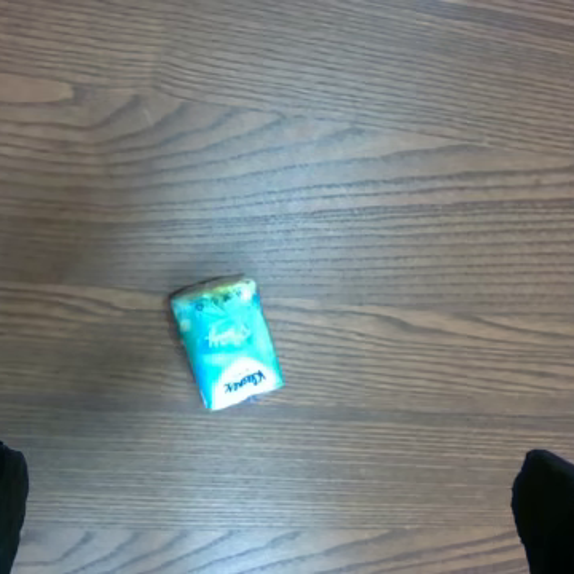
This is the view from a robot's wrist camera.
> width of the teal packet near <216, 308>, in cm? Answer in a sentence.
The width across the teal packet near <216, 308> works out to 5.1 cm.
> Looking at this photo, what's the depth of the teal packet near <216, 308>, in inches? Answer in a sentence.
In camera coordinates, the teal packet near <216, 308> has a depth of 12.2 in.
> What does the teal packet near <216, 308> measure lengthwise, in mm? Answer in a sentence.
The estimate for the length of the teal packet near <216, 308> is 76 mm.
